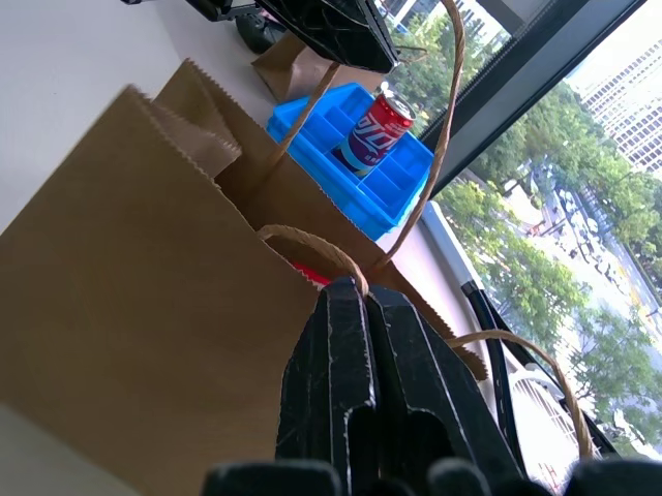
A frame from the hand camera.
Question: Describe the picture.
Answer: A black gripper reaches toward a brown paper bag with rope-like handles, near a blue tray holding a drink can, beside a window overlooking trees and a city street.

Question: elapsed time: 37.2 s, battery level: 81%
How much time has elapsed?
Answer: The elapsed time is 37.2 s.

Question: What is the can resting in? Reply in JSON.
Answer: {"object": "can", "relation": "in", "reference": "blue plastic tray"}

Question: So which is further, the point at 352,231 or the can at 371,128?
Answer: The can at 371,128

Question: Does the point at 250,284 or the point at 244,52 sit farther from the camera?
Answer: The point at 244,52

